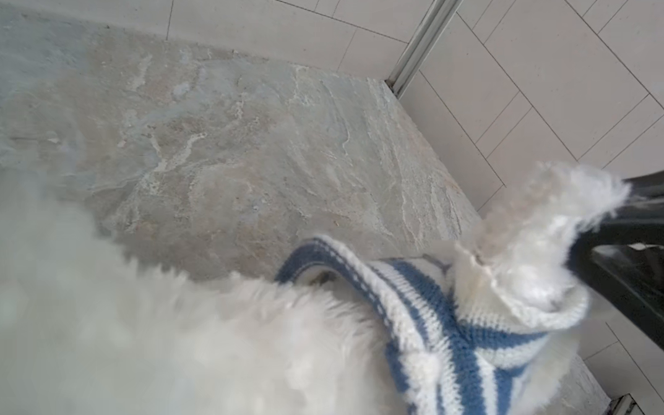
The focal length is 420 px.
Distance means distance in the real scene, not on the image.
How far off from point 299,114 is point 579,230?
56.9cm

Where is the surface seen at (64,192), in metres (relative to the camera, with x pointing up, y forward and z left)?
(0.008, 0.403, 0.225)

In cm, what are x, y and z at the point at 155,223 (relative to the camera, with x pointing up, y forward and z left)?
(-1.8, 42.2, 16.2)

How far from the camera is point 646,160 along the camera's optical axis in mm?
596

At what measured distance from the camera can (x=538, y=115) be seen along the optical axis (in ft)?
2.360

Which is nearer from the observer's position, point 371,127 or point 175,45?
point 175,45

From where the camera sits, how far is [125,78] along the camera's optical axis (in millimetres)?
533

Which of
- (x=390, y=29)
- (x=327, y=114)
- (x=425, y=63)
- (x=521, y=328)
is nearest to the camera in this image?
(x=521, y=328)

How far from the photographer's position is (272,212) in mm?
502

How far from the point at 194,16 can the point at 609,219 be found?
2.089 ft

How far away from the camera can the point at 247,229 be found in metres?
0.469

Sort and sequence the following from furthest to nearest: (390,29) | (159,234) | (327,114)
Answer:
1. (390,29)
2. (327,114)
3. (159,234)

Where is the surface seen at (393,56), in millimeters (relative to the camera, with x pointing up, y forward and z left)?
(277, 886, -131)

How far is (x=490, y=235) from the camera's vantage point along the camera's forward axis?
12.9 centimetres

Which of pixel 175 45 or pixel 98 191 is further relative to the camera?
pixel 175 45

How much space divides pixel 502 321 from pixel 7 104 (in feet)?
1.566

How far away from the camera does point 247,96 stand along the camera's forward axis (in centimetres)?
62.5

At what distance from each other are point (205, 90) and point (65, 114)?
0.553 feet

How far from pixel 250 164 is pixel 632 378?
68.7 centimetres

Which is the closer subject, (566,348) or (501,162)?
(566,348)

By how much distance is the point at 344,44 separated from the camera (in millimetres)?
807

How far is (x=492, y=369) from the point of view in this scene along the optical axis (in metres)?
0.119

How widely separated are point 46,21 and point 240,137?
0.713ft
